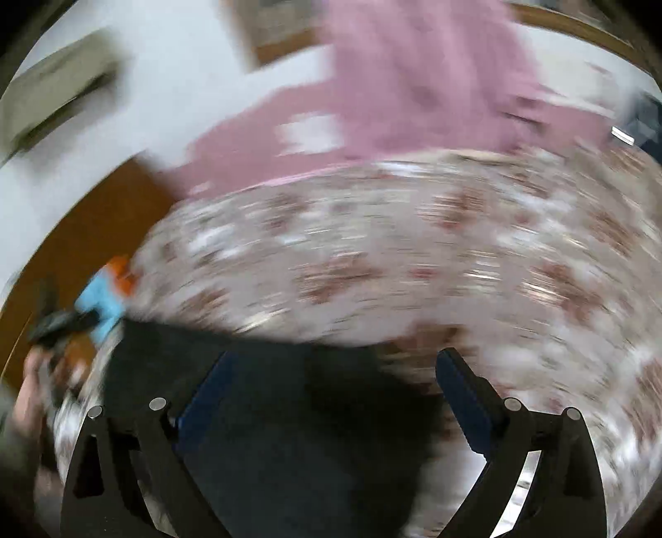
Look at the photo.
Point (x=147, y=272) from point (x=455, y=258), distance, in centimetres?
118.5cm
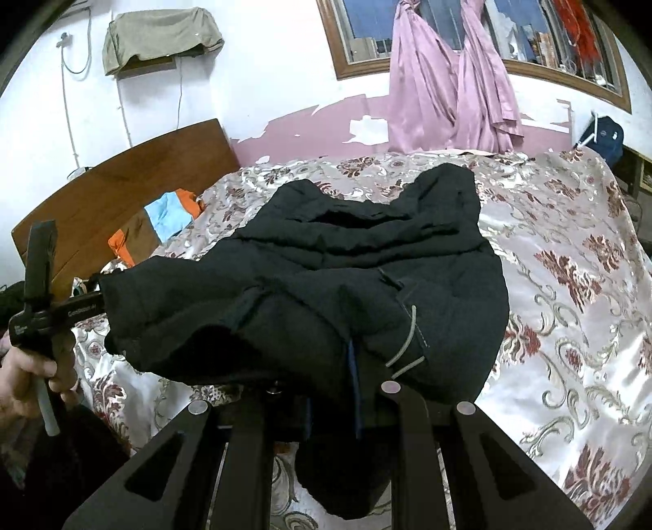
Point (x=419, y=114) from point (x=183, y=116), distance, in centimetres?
145.3cm
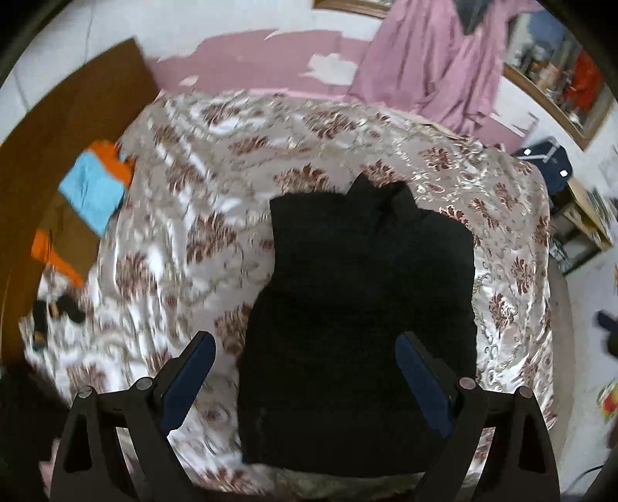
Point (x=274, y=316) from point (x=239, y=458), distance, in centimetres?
34.2cm
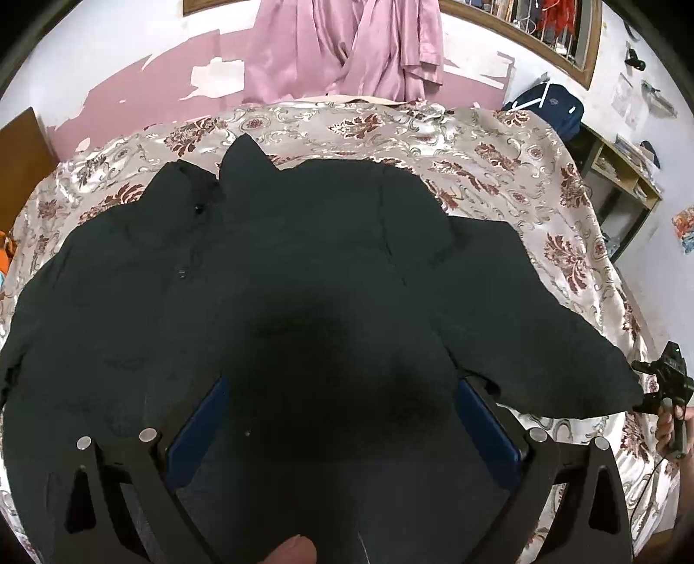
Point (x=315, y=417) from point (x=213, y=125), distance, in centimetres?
76.6cm
